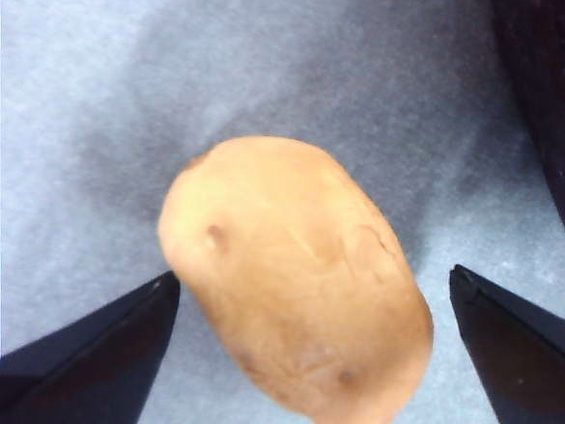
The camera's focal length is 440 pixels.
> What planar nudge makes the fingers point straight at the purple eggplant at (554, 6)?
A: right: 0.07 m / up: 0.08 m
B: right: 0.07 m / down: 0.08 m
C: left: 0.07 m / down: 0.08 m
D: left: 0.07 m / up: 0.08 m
A: right: 0.07 m / up: 0.08 m
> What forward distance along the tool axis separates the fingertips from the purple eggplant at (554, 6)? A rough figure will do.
0.03 m
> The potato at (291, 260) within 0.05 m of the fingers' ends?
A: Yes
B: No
A: Yes
